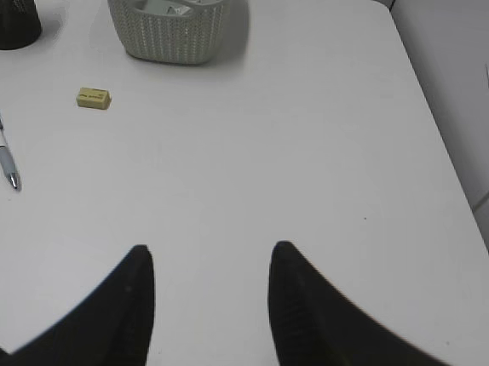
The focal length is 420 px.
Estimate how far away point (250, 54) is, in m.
0.554
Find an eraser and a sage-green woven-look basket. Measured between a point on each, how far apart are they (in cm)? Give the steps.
Eraser: pixel (90, 98), depth ~ 47.1 cm
Sage-green woven-look basket: pixel (179, 31), depth ~ 48.5 cm
Offset across the image ~ 12.6 cm
Depth offset = 48.5 - 47.1 = 1.4 cm
Total distance = sqrt(offset across the image**2 + depth offset**2) = sqrt(12.6**2 + 1.4**2) = 12.7 cm
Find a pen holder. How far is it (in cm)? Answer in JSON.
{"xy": [7, 25], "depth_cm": 50.8}
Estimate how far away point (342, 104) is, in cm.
50.3
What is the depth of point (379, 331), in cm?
7.7
